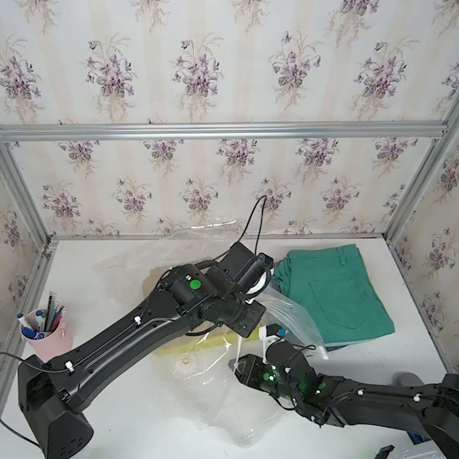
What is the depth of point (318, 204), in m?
1.194
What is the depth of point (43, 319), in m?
0.876
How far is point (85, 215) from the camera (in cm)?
119.9
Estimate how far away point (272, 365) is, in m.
0.674
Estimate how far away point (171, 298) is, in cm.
48.8
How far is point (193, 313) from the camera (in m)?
0.474
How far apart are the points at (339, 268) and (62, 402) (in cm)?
79.0
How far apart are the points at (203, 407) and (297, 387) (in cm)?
23.4
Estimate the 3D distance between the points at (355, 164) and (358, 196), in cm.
12.3
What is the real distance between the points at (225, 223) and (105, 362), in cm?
85.9
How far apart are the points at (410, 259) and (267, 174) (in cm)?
54.9
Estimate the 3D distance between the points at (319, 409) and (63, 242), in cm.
96.9
